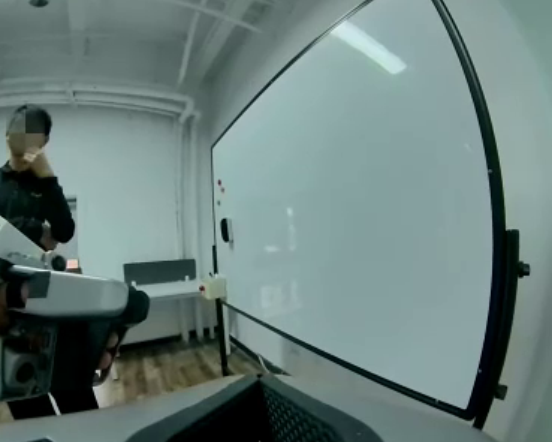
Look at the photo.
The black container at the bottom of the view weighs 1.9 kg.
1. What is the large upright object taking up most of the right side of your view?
A whiteboard
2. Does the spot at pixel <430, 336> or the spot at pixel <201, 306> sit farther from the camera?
The spot at pixel <201, 306>
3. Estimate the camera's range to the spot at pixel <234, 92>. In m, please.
About 2.36 meters
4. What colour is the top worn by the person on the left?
The person's top is black.
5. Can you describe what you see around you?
I'm in a pale-walled room with a wood-look floor and pipes along the wall and ceiling. A large framed whiteboard stands on the right, and a person in dark clothes stands on the left with a hand near their face, behind some grey and black robotic-looking equipment. A black container with textured sides is at the bottom of my view.
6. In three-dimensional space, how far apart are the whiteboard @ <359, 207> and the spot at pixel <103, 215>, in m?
About 2.57 meters
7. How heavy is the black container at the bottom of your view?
The black container weighs 1.9 kg.
